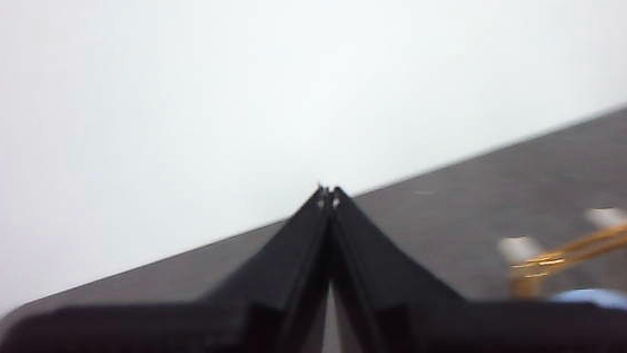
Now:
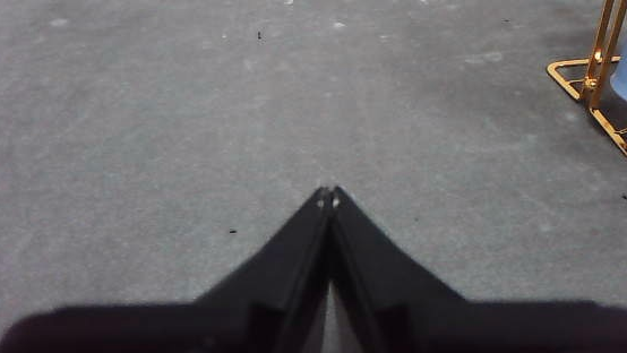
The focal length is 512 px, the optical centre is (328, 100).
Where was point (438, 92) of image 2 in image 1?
out of view
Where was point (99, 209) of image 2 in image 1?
out of view
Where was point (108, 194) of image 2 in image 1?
out of view
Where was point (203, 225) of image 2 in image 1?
out of view
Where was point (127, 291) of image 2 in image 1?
out of view
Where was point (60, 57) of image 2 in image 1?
out of view
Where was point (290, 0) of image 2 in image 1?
hidden
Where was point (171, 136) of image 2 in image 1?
out of view
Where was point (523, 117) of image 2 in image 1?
out of view
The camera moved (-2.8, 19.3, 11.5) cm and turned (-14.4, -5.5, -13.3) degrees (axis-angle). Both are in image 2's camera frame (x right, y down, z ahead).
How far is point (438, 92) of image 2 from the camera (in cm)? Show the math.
Match in image 1: out of view, so can't triangulate
Depth by eye ≈ 39.3 cm
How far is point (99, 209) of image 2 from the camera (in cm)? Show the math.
Match in image 1: out of view, so can't triangulate
Depth by eye ≈ 30.6 cm
